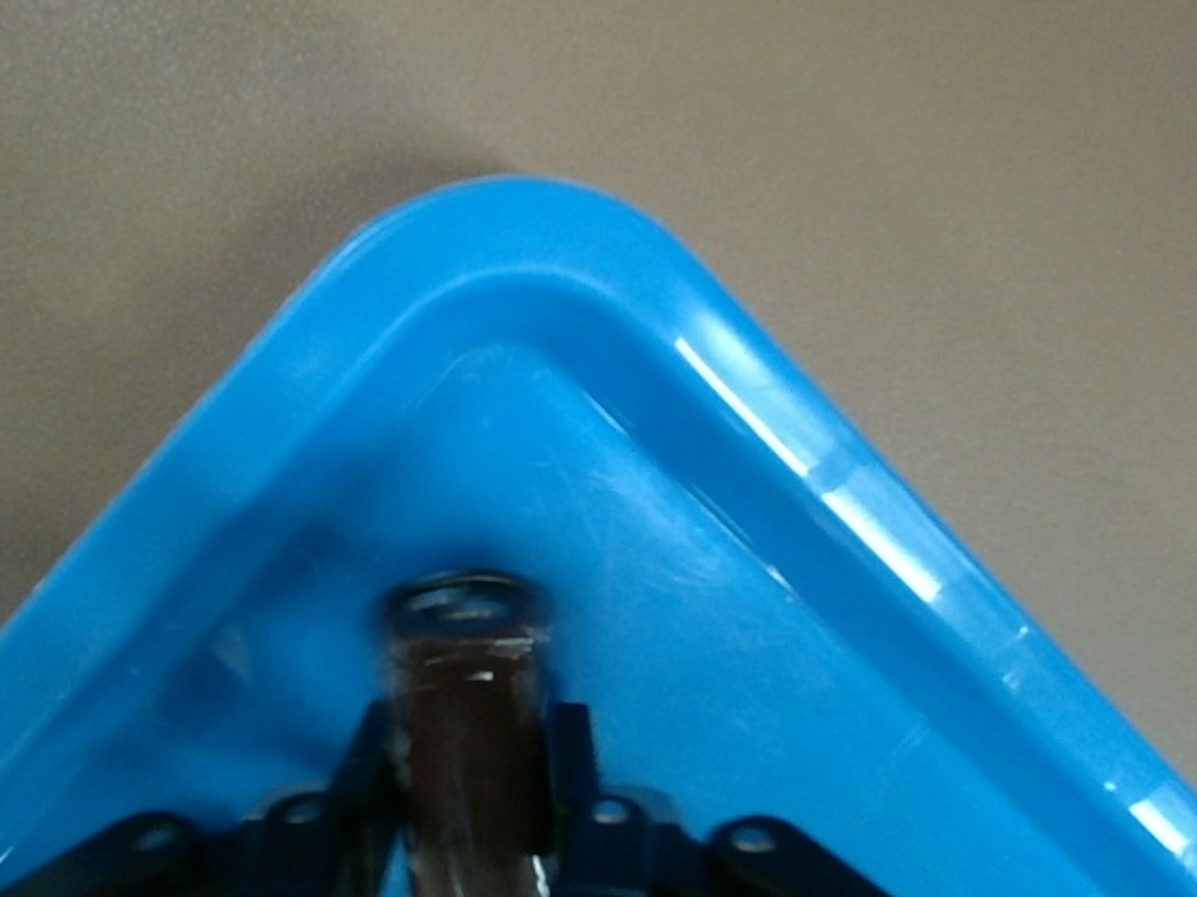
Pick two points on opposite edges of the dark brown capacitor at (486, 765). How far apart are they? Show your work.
Real size ≈ 2.5 cm
Edge pixels: (397, 769), (545, 763)
Size in the image = √((545 - 397)² + (769 - 763)²) = 148 px
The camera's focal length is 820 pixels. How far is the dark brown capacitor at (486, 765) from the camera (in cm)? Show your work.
Depth = focal length × real size / size in the image = 820 × 2.5 / 148 = 13.9 cm
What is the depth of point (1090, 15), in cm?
14.5
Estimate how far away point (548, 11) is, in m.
0.134
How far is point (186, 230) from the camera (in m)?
0.134
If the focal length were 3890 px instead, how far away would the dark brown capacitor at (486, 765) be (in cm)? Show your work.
Depth = focal length × real size / size in the image = 3890 × 2.5 / 148 = 65.7 cm
